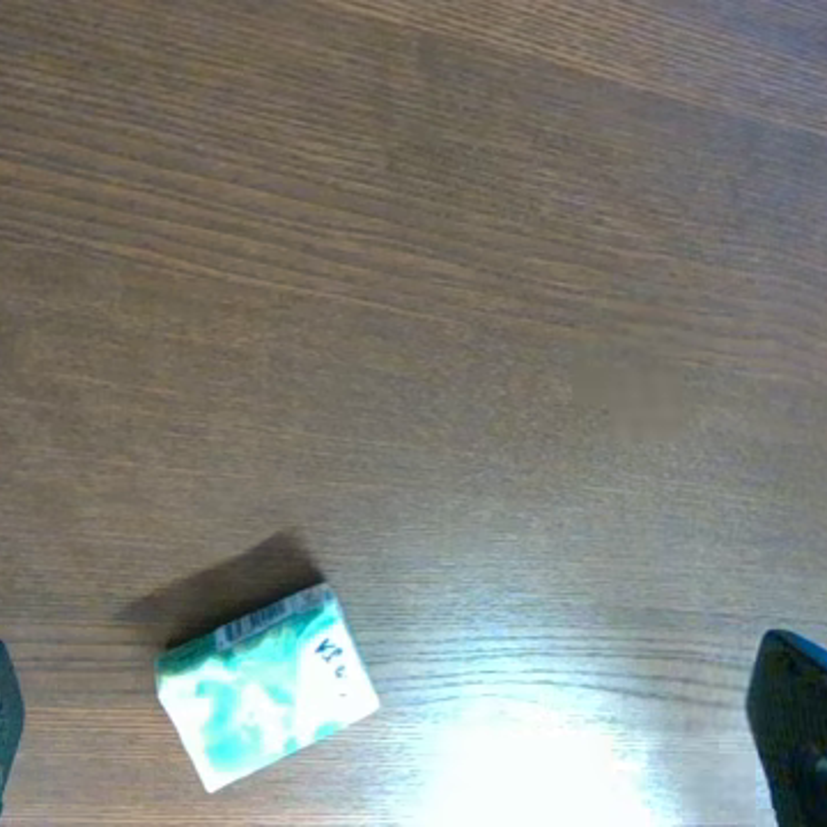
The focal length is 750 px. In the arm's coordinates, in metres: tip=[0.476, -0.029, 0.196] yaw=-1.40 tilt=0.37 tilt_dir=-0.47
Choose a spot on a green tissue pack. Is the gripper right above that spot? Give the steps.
Green tissue pack: pixel (263, 681)
Where the gripper would land: (269, 416)
Error right in the image ~ -0.007 m
Error up in the image ~ -0.097 m
Image right, in the arm's axes = (cos(yaw), sin(yaw)) = (cos(-1.40), sin(-1.40)) = (0.170, -0.985)
Image up, in the arm's axes = (-sin(yaw), cos(yaw)) = (0.985, 0.170)
Move = error right * image right + error up * image up = -0.007 * (0.170, -0.985) + (-0.097) * (0.985, 0.170) = (-0.097, -0.010) m
Target = tip + move = (0.476, -0.029) + (-0.097, -0.010) = (0.379, -0.039) m
Length of the move = sqrt((-0.097)**2 + (-0.010)**2) = 0.098 m
Lined up (within 0.02 m)? 0.098 >= 0.02, so no
